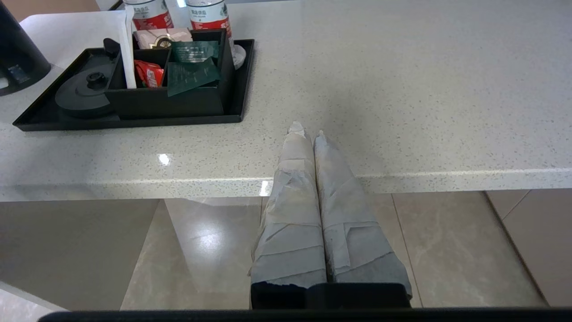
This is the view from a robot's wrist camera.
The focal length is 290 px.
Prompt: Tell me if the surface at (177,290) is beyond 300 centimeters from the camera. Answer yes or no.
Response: No.

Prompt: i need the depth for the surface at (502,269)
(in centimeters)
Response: I'd say 115.0 centimeters.

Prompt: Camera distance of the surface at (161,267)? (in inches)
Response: Approximately 48.1 inches.

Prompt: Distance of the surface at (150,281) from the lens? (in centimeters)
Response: That's 118.9 centimeters.

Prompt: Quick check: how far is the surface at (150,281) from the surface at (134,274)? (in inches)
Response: Around 3.3 inches.

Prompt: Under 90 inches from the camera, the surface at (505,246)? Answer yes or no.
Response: Yes.

